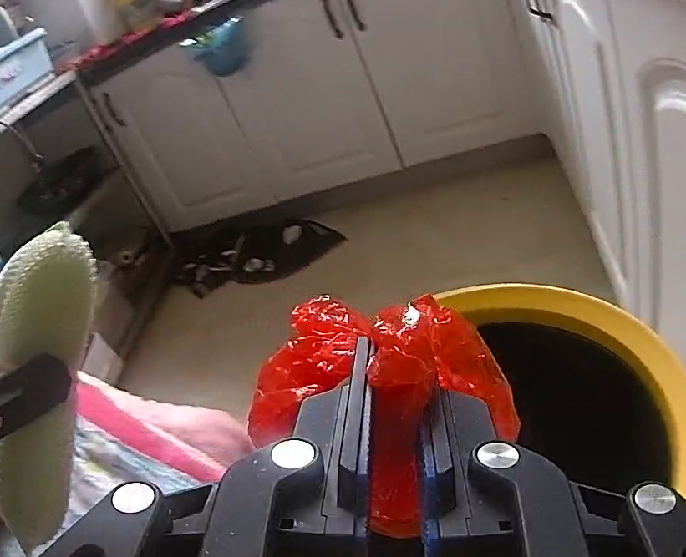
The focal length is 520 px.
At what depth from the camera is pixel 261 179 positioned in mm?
1542

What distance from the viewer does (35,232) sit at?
133.5 centimetres

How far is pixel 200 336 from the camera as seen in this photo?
54.31 inches

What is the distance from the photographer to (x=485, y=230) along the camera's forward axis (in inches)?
49.32

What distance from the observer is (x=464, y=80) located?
124.9 centimetres

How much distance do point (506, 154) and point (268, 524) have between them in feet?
4.74

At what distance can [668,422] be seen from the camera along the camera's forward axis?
234 millimetres

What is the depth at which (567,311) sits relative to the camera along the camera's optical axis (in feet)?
1.03

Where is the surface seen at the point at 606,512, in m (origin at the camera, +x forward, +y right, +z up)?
(0.070, 0.042, -0.040)

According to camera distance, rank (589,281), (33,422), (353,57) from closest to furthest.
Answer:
(33,422) → (589,281) → (353,57)

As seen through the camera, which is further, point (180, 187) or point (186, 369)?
point (180, 187)

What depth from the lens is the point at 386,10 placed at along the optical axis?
1.15m

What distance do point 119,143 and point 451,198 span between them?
3.478ft

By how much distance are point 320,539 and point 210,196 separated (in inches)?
63.79

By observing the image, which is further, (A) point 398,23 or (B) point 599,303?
(A) point 398,23

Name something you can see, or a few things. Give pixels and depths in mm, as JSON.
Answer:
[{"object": "bin", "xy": [665, 356], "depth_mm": 252}, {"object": "red bag", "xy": [398, 382], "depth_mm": 101}]

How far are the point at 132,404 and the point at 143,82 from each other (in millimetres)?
1287

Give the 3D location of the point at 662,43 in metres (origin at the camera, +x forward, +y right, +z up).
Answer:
(0.292, 0.232, 0.169)
